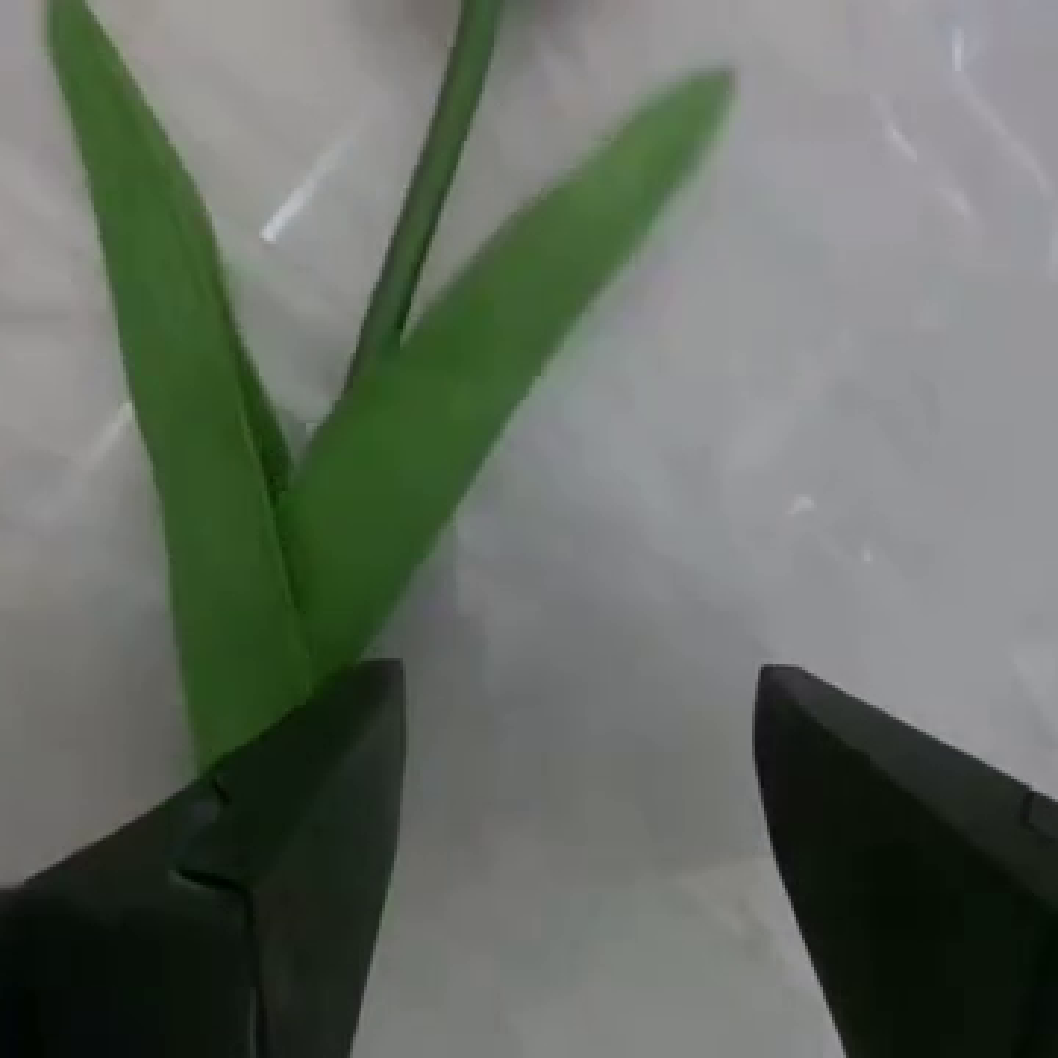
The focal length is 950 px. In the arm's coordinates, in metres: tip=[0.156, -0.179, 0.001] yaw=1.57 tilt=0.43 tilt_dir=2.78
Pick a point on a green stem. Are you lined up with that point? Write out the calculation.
Green stem: at (471, 57)
Where the gripper would land: (578, 687)
Error right in the picture ≈ -0.014 m
Error up in the picture ≈ 0.075 m
Picture right, in the arm's axes = (cos(yaw), sin(yaw)) = (cos(1.57), sin(1.57)) = (0.001, 1.000)
Picture up, in the arm's axes = (-sin(yaw), cos(yaw)) = (-1.000, 0.001)
Move = error right · picture right + error up · picture up = -0.014 · (0.001, 1.000) + 0.075 · (-1.000, 0.001) = (-0.075, -0.014) m
Goal = tip + move = (0.156, -0.179) + (-0.075, -0.014) = (0.081, -0.193) m
Length of the move = √((-0.075)² + (-0.014)²) = 0.076 m
Lined up (within 0.02 m)? 0.076 ≥ 0.02, so no
